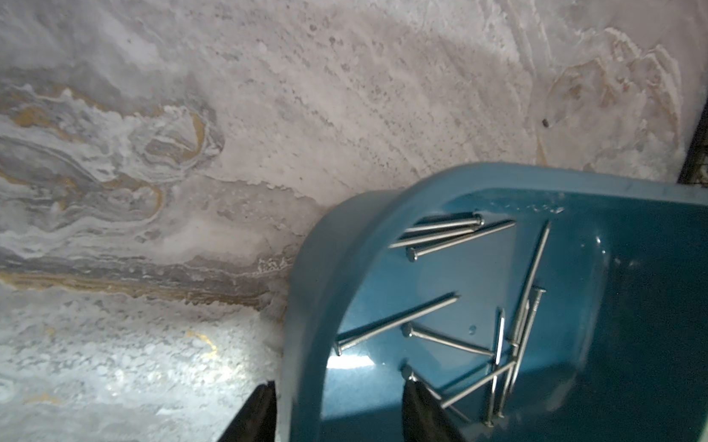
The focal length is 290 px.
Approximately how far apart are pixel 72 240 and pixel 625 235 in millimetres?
277

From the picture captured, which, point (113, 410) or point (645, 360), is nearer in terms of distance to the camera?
point (113, 410)

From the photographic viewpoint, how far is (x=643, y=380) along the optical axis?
0.593 feet

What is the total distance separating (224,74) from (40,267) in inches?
3.29

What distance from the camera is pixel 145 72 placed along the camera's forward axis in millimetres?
89

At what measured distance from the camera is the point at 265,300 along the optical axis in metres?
0.118

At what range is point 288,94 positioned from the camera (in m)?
0.108

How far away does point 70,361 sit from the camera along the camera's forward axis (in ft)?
0.305

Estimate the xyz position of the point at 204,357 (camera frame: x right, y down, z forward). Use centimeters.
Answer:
(-6.1, 5.2, 11.1)

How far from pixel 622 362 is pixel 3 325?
30.7cm

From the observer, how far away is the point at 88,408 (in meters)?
0.097

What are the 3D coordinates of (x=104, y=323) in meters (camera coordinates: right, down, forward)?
(-0.088, 0.034, 0.095)

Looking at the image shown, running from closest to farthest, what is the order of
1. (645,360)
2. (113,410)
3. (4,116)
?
1. (4,116)
2. (113,410)
3. (645,360)

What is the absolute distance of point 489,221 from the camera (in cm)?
16.2

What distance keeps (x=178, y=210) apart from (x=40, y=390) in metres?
0.073

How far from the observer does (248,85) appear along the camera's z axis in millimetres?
102

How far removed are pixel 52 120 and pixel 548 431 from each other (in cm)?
29.2

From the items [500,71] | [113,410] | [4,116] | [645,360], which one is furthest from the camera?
[645,360]

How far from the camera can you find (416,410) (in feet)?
0.257

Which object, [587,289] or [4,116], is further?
[587,289]

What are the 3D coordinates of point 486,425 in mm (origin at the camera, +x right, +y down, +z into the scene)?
(84, 123, 184)

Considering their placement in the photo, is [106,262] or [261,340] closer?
[106,262]

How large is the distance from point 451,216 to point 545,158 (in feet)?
0.236
